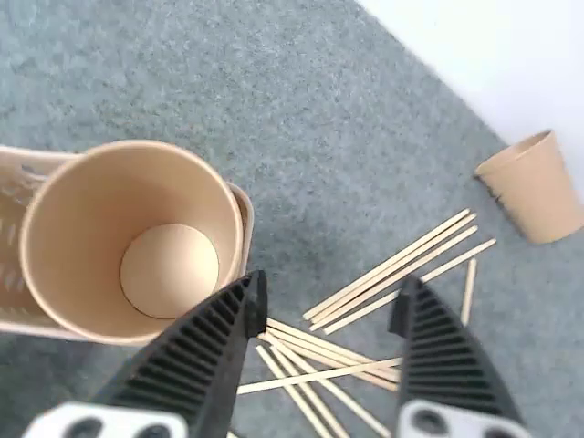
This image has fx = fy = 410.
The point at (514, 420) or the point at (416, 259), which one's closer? the point at (514, 420)
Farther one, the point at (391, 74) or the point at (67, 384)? the point at (391, 74)
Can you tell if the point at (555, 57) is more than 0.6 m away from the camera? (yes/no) no
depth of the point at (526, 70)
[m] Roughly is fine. 0.38 m
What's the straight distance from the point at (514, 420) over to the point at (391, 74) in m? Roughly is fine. 0.41 m
